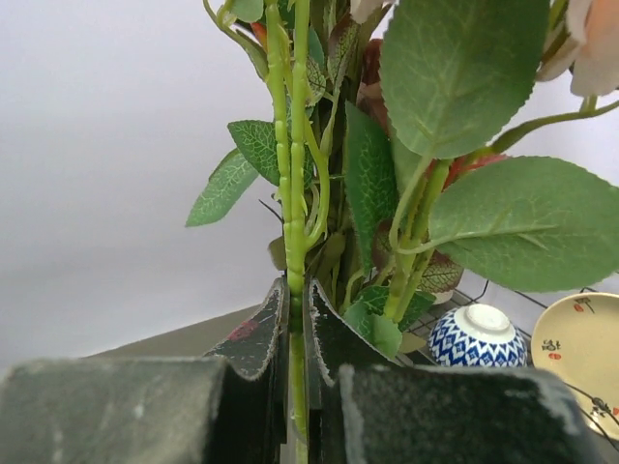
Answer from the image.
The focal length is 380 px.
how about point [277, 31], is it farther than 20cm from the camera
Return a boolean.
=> False
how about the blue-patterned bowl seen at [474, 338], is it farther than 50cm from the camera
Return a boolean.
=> False
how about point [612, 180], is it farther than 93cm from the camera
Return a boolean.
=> False
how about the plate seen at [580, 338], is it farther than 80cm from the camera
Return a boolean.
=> False
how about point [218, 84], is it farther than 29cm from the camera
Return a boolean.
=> True
